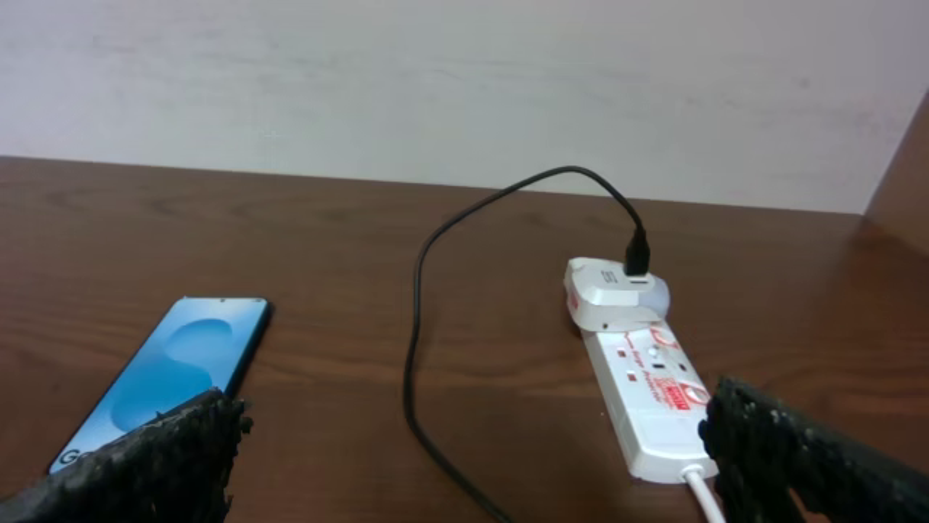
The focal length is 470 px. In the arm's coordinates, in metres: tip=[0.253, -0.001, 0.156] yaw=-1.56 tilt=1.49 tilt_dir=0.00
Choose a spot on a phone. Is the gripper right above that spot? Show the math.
Phone: at (192, 358)
Where the gripper would land: below the picture
Offset right in the picture: about -0.175 m
Offset up in the picture: about 0.178 m
Picture right, in the arm's axes = (cos(yaw), sin(yaw)) = (cos(-1.56), sin(-1.56)) = (0.011, -1.000)
Picture up, in the arm's axes = (-sin(yaw), cos(yaw)) = (1.000, 0.011)
Move = offset right * picture right + offset up * picture up = -0.175 * (0.011, -1.000) + 0.178 * (1.000, 0.011) = (0.176, 0.177) m
Target = tip + move = (0.253, -0.001) + (0.176, 0.177) = (0.429, 0.176) m
Length of the move = sqrt(0.176^2 + 0.177^2) = 0.250 m
Lined up (within 0.02 m)? 0.250 >= 0.02, so no
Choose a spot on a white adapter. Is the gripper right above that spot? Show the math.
White adapter: at (656, 397)
Where the gripper would land: below the picture
Offset right in the picture: about 0.129 m
Offset up in the picture: about 0.148 m
Picture right, in the arm's axes = (cos(yaw), sin(yaw)) = (cos(-1.56), sin(-1.56)) = (0.011, -1.000)
Picture up, in the arm's axes = (-sin(yaw), cos(yaw)) = (1.000, 0.011)
Move = offset right * picture right + offset up * picture up = 0.129 * (0.011, -1.000) + 0.148 * (1.000, 0.011) = (0.149, -0.127) m
Target = tip + move = (0.253, -0.001) + (0.149, -0.127) = (0.402, -0.128) m
Length of the move = sqrt(0.149^2 + (-0.127)^2) = 0.196 m
Lined up (within 0.02 m)? 0.196 >= 0.02, so no
